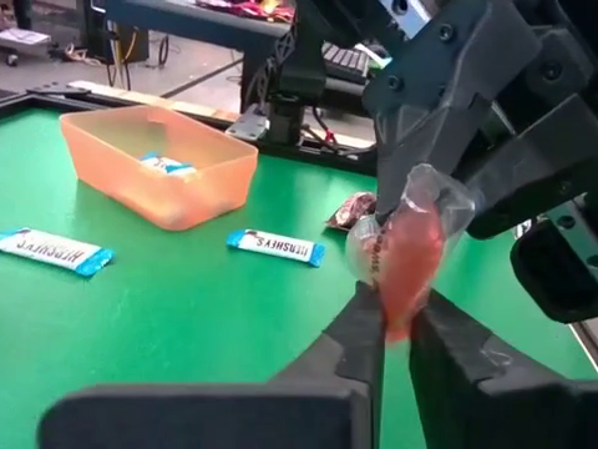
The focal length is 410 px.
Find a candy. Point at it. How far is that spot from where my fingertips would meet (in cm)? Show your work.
Where the fingertips would meet: pixel (396, 299), depth ≈ 11.0 cm
Candy: pixel (253, 241), depth ≈ 40.6 cm
Ahead = object depth − fingertip depth = 40.6 − 11.0 = 29.6 cm
Right of the fingertips ≈ -11.6 cm
Down from the fingertips ≈ -0.6 cm
Distance = √(ahead² + right² + down²) = √(29.6² + (-11.6)² + (-0.6)²) = 31.8 cm
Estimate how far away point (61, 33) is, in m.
3.70
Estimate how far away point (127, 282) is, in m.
0.33
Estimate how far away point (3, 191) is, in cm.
39.6
